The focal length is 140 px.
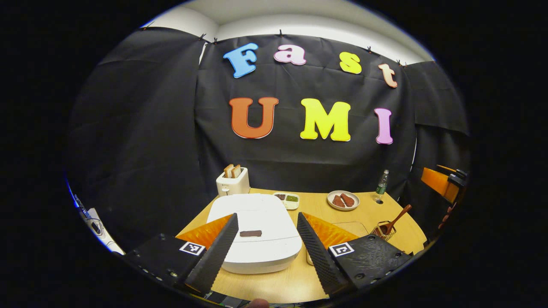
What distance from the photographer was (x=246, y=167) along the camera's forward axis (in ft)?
2.782

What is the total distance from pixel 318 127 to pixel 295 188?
464 millimetres

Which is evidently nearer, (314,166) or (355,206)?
(355,206)

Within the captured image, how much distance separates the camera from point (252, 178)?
0.855 m

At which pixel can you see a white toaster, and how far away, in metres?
(233, 182), 0.568 metres

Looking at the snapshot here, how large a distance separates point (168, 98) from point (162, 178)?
20.66 inches

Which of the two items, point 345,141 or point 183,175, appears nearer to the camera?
point 183,175

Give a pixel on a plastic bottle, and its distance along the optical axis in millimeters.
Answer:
(380, 185), 560 millimeters

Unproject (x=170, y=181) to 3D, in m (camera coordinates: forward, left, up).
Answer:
(0.629, 0.617, -0.169)

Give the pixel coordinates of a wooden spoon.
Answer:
(396, 220)

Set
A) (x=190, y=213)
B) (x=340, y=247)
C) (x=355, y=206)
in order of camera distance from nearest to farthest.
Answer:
(x=340, y=247) < (x=355, y=206) < (x=190, y=213)

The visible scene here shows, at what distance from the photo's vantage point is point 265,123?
2.662 ft

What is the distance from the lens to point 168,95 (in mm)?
536

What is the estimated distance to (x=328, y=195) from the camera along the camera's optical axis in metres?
0.671

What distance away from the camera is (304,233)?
4.38 inches

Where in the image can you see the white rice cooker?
[256, 233]

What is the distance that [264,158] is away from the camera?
2.750ft

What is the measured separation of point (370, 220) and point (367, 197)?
0.234 meters

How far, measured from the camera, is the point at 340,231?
0.296 ft

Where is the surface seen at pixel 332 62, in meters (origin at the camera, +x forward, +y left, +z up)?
(0.656, -0.403, 0.730)

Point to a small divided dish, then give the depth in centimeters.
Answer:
(287,198), 68.3 centimeters

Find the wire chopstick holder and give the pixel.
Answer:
(383, 231)

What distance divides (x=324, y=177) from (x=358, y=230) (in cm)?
47.5
